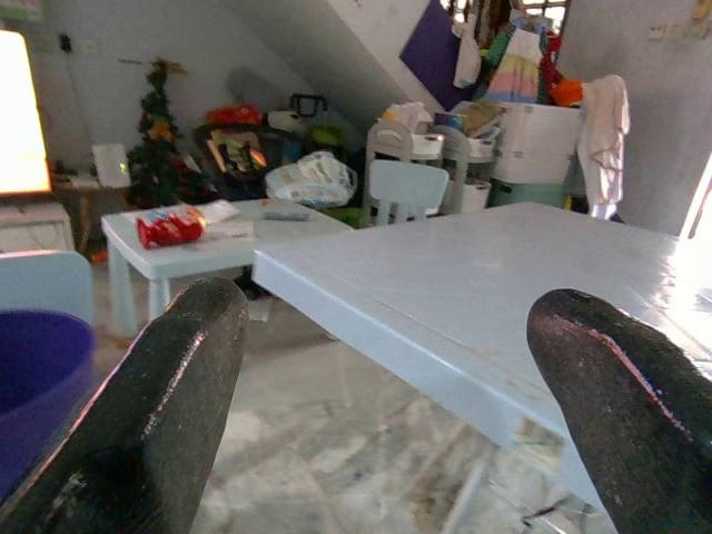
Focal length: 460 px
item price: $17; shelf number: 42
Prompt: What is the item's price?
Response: $17

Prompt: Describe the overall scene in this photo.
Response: This is a cluttered room with a marble-look floor, a pale table in the foreground and a smaller white table behind it holding a red package. A small decorated Christmas tree stands near the back wall, and bags, chairs and piles of household items fill the space under a sloping ceiling. Two dark gripper fingers reach in from the bottom of the view.

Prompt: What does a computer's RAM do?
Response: RAM temporarily holds the data and programs a computer is using so they can be reached quickly.

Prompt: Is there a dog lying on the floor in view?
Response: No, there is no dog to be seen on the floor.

Prompt: Measure the packet seen at (x=170, y=226) to the point at (x=386, y=472), straight line. Report lengths in cm.
Response: roughly 88.8 cm

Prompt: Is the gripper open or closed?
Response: It is open.

